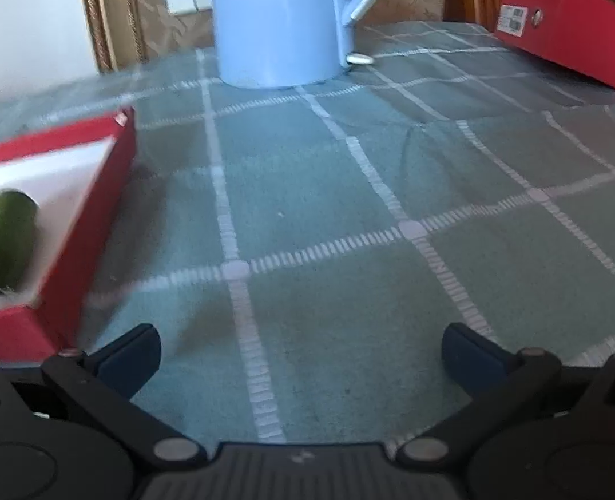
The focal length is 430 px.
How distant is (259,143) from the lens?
0.299 meters

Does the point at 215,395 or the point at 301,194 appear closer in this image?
the point at 215,395

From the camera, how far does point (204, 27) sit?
610mm

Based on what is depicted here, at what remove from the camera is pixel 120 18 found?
553mm

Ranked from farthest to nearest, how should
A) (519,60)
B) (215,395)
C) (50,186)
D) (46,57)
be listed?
(46,57)
(519,60)
(50,186)
(215,395)

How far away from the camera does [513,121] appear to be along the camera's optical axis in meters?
0.305

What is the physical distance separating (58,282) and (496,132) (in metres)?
0.298

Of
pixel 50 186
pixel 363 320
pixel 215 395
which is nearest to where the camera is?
pixel 215 395

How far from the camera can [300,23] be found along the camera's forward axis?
1.196 ft

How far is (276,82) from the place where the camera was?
0.393m

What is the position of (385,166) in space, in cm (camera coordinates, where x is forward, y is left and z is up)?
(26.0, -4.9, 5.2)

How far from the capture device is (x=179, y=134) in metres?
0.325

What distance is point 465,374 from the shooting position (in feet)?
0.387

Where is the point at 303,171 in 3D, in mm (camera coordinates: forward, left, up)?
(263, 3, 49)

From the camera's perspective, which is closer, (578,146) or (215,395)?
(215,395)

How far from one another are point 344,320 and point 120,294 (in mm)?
105

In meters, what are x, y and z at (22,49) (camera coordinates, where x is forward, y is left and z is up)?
(0.592, 0.529, 0.362)

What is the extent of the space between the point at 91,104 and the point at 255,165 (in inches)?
10.82

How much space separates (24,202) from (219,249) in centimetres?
12.5

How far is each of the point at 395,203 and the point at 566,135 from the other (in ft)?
0.586

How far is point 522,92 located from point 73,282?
404 mm

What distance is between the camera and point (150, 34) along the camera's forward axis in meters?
0.590

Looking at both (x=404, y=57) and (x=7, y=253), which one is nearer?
(x=7, y=253)
